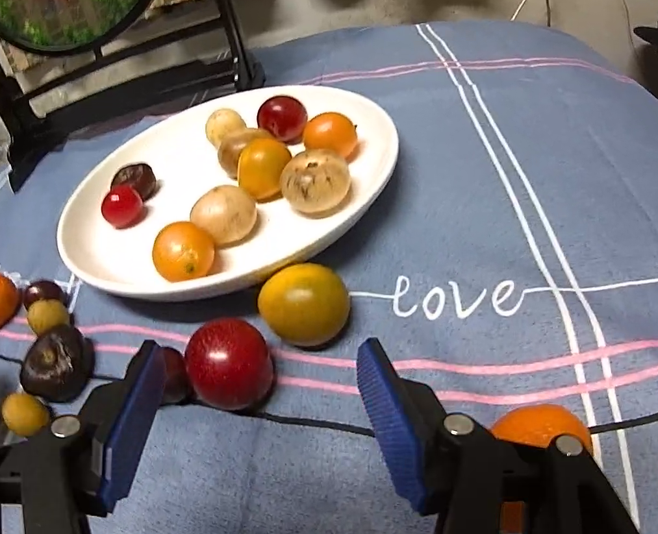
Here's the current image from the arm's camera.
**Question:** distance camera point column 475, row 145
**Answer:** roughly 10.5 in

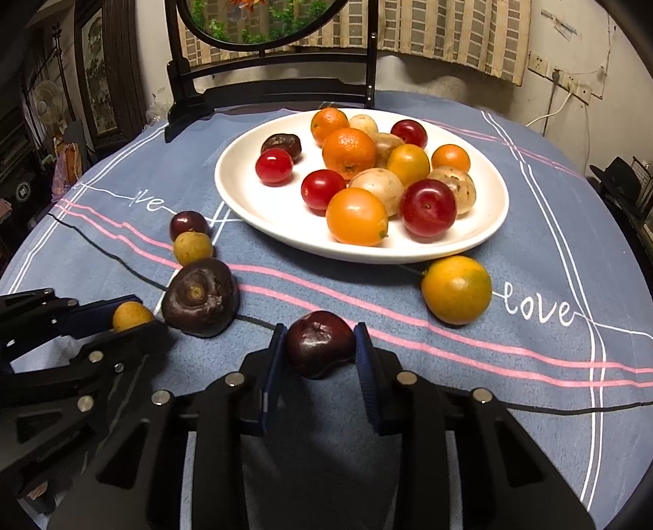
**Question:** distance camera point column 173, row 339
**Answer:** roughly 5.1 in

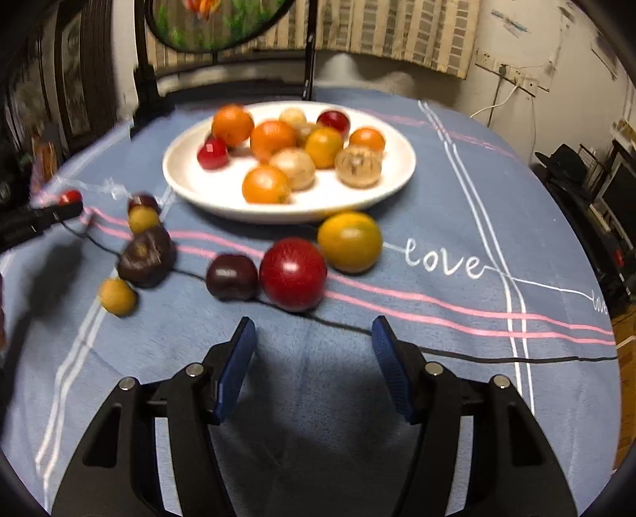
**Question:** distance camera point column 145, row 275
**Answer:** roughly 5.4 in

